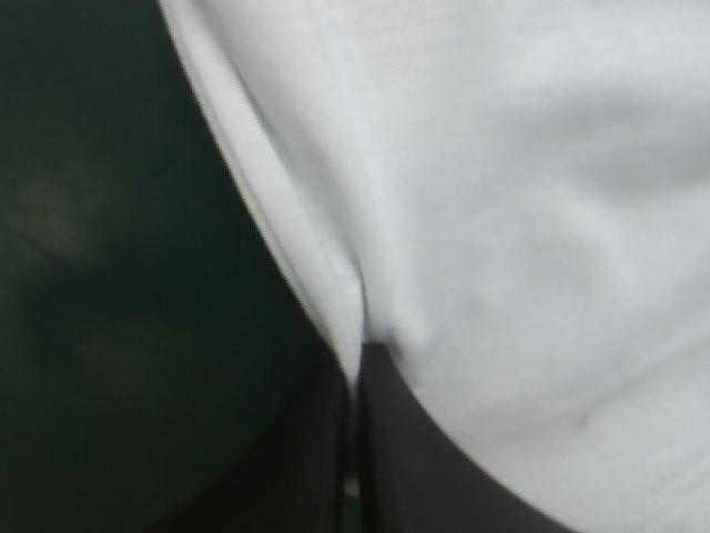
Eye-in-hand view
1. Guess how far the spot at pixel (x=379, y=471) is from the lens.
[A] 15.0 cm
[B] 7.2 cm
[B] 7.2 cm
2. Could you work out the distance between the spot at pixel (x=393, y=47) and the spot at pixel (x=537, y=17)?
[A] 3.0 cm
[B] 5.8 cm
[A] 3.0 cm
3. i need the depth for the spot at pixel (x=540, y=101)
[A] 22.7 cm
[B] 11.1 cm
[B] 11.1 cm
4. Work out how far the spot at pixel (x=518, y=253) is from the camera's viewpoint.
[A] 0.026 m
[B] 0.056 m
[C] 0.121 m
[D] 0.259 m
[C] 0.121 m
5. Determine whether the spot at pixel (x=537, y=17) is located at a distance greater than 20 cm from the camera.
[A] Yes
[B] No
[B] No
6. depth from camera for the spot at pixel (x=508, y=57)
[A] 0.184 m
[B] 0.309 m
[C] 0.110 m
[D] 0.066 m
[C] 0.110 m
